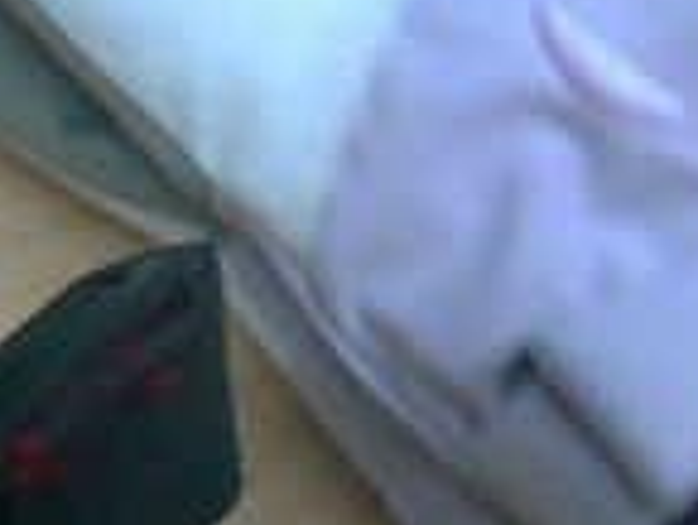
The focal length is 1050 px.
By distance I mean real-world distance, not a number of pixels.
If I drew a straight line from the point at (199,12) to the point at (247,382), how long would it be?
approx. 0.070 metres
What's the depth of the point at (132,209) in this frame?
approx. 0.201 metres
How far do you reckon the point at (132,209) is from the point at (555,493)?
approx. 0.105 metres
